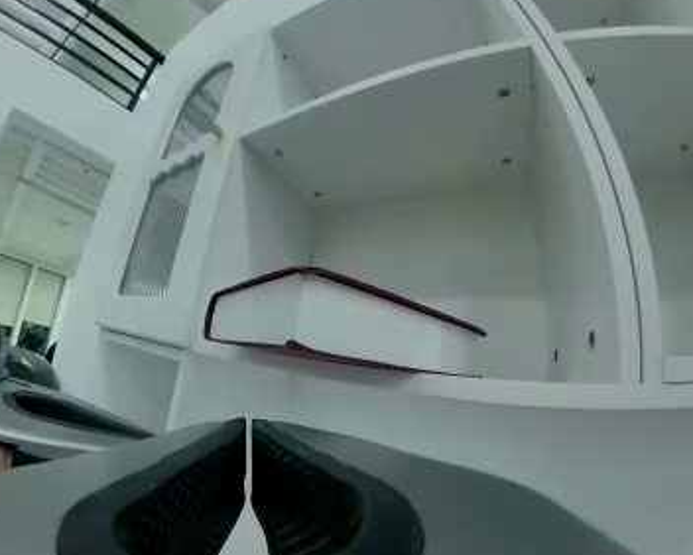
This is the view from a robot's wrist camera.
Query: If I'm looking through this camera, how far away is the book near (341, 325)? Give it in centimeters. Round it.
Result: 17 cm
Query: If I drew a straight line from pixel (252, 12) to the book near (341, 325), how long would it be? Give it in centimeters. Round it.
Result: 177 cm
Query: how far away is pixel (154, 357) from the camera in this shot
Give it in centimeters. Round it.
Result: 50 cm
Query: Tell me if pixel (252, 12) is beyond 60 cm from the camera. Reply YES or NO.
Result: YES
